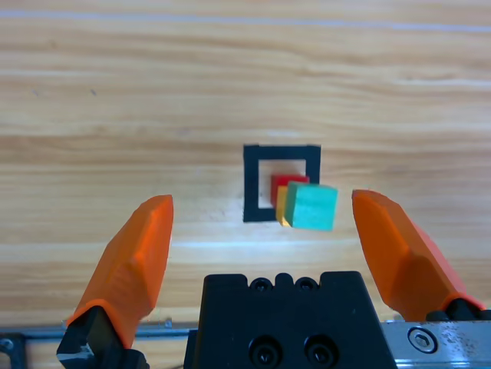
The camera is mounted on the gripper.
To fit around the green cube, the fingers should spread 52 millimeters.
